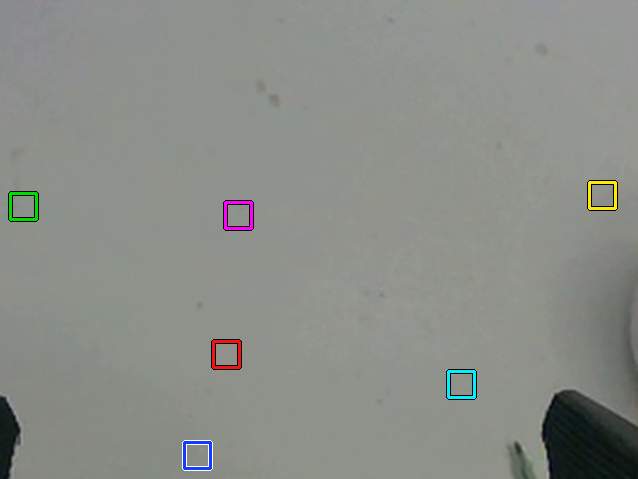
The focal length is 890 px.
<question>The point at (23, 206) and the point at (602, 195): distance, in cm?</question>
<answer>about 32.6 cm</answer>
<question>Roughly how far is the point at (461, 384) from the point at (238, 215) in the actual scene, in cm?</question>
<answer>about 14.6 cm</answer>
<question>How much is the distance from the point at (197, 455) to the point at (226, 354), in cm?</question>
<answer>about 5.2 cm</answer>
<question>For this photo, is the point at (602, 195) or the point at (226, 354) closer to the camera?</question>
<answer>the point at (226, 354)</answer>
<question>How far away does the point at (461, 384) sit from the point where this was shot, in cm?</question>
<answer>about 45.5 cm</answer>
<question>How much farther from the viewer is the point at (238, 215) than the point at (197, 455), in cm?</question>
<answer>about 6.2 cm</answer>
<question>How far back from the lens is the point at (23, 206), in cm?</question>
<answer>about 45.0 cm</answer>
